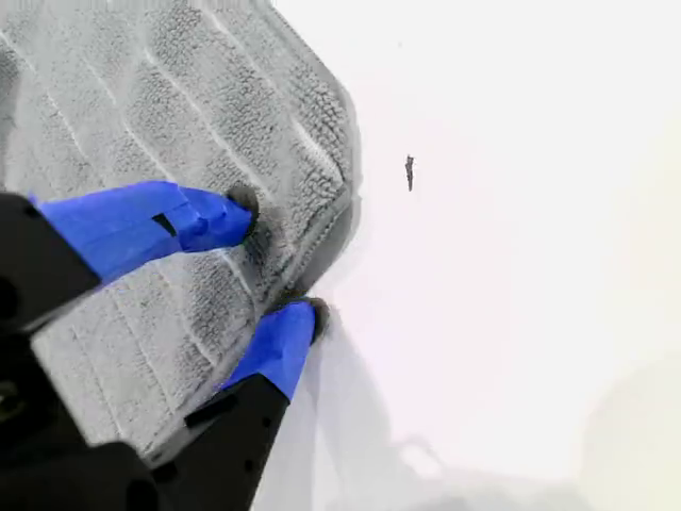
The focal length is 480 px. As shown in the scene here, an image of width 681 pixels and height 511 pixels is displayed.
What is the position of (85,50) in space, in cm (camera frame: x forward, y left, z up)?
(21.5, 11.6, 9.1)

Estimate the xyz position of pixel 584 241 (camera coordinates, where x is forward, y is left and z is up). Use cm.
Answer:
(11.6, -5.8, 0.3)

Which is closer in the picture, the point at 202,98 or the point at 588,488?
the point at 588,488

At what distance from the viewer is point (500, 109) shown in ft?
0.414

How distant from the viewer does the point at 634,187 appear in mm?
110

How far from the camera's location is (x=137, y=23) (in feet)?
0.640

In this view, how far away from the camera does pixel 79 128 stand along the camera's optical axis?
0.718ft

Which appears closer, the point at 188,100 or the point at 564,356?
the point at 564,356

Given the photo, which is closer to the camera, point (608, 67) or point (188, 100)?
point (608, 67)

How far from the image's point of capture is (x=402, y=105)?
0.462ft

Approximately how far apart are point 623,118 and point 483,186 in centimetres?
3.5

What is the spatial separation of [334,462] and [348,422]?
0.016m

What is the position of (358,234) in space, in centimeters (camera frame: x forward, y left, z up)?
(15.1, -0.4, 0.6)

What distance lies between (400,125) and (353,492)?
0.116 meters

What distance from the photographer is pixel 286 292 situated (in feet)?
0.500

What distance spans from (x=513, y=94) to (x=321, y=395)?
0.109 meters

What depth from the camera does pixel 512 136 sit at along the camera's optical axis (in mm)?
125

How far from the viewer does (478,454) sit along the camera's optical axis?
0.132 meters

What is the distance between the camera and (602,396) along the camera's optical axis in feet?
0.378

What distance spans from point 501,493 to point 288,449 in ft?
0.246
